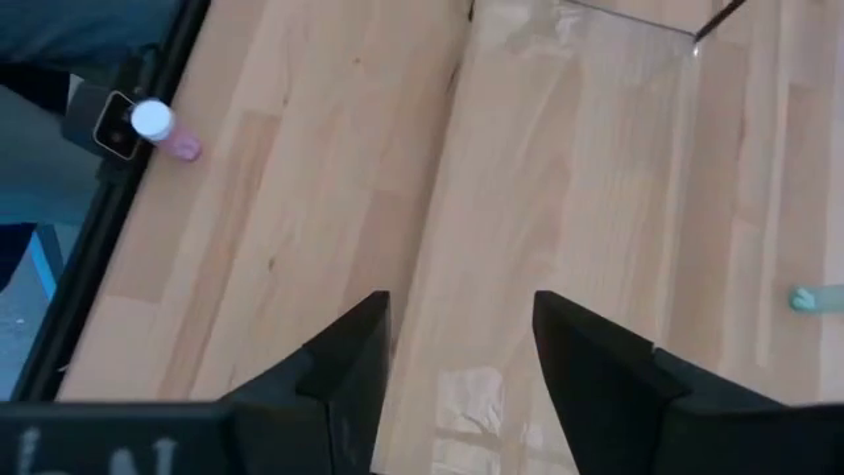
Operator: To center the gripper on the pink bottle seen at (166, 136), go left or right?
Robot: left
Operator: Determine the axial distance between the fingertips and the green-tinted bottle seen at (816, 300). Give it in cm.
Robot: 23.1 cm
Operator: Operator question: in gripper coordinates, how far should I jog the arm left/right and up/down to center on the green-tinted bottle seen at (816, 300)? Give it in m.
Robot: 0.334 m right; 0.127 m down
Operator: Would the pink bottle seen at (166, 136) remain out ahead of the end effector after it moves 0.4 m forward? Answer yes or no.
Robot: no
